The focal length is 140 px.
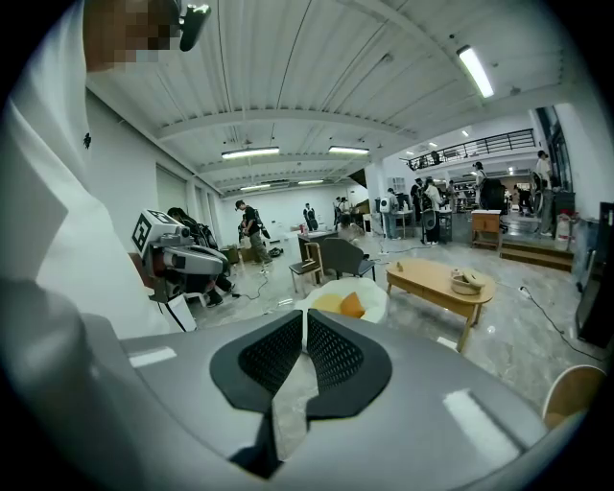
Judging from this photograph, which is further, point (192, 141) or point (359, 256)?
point (192, 141)

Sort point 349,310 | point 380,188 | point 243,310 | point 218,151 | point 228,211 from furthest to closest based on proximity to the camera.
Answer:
point 228,211
point 380,188
point 218,151
point 243,310
point 349,310

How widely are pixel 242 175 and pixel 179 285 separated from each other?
5232mm

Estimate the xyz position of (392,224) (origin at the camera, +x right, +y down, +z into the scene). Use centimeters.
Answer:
(252.6, -44.2, 385.0)

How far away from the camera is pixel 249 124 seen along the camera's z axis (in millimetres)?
2077

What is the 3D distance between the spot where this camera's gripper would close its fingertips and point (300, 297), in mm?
1927

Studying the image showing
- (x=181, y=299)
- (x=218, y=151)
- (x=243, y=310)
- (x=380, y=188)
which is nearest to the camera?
(x=181, y=299)

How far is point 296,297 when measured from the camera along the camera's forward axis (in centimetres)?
189.9

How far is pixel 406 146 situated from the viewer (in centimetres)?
334.9

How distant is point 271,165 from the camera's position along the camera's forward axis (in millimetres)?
4201

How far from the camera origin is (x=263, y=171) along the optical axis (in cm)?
450.1

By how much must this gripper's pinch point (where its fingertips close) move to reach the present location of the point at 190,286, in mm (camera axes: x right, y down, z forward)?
(-206, 32, 109)

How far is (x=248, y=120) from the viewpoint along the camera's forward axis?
1723mm

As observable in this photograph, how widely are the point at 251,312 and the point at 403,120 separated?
4.540 m

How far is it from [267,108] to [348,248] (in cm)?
244.1

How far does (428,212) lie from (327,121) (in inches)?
112.49

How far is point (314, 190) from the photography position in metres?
5.184

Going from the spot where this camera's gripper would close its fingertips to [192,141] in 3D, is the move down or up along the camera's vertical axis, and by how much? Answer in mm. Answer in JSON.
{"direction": "up", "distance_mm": 1950}

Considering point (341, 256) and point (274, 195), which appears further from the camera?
point (274, 195)

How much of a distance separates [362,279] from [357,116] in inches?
116.82

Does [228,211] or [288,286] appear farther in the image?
[228,211]

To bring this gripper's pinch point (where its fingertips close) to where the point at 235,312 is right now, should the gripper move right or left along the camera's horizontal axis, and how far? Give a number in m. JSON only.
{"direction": "left", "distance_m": 0.945}

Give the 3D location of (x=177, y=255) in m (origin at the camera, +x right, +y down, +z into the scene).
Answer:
(-0.195, 0.024, 0.175)

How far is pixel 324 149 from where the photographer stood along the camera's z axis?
3642 mm

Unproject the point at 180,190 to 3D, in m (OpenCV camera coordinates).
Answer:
(-3.115, -1.230, 2.797)

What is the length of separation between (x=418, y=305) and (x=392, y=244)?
8.340ft

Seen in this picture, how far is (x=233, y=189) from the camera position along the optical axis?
4.971 metres
